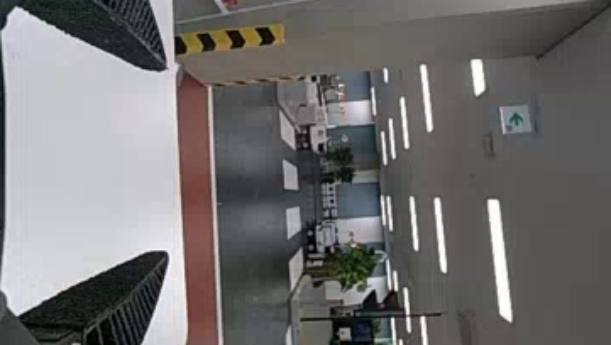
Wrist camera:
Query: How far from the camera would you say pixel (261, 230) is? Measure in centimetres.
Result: 492.3 centimetres
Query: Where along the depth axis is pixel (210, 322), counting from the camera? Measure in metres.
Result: 2.982 metres
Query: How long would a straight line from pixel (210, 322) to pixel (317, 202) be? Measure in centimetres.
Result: 708.3 centimetres
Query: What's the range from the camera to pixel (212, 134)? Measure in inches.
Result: 129.2 inches
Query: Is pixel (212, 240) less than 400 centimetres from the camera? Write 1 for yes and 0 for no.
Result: 1
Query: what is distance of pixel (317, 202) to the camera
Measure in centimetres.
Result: 997.1 centimetres
